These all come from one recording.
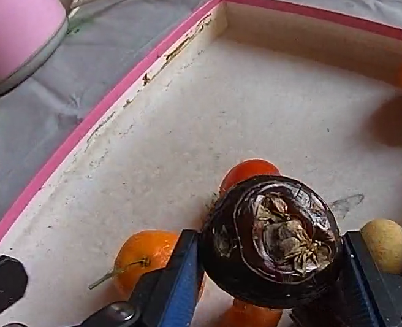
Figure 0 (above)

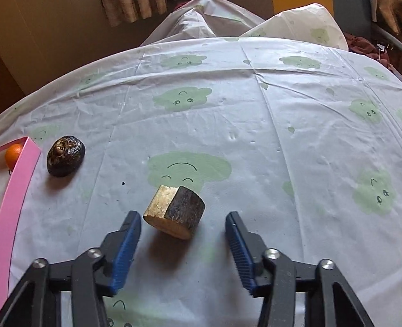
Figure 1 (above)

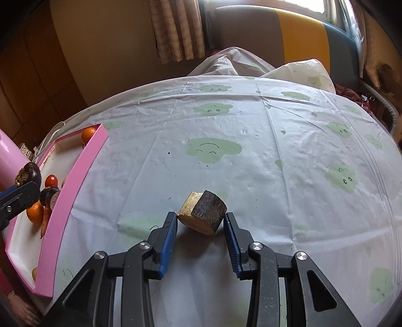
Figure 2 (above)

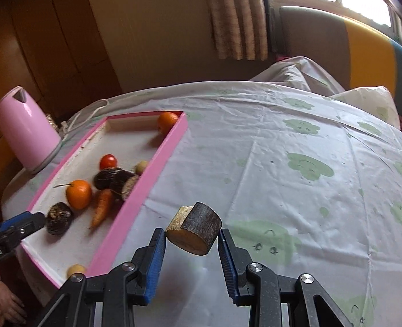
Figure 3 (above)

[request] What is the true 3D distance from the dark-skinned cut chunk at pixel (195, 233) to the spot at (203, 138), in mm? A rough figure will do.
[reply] 192mm
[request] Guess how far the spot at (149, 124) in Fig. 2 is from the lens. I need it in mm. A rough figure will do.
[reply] 248mm
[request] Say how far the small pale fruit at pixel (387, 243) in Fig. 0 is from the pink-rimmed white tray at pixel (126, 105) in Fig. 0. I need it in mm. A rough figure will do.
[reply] 172mm
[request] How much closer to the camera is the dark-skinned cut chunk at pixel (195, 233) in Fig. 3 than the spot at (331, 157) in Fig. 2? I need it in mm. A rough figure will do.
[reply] 52mm
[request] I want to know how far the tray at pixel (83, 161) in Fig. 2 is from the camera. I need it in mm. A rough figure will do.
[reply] 188mm
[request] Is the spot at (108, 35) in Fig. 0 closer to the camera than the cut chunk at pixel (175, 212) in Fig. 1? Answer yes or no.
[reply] no
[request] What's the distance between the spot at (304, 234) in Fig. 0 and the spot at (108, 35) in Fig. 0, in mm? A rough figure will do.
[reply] 296mm
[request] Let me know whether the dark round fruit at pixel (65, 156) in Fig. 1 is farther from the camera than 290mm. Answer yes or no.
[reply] no
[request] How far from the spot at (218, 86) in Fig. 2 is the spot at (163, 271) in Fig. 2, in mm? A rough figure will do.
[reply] 350mm
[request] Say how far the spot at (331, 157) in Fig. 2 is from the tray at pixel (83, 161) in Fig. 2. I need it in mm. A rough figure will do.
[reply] 358mm
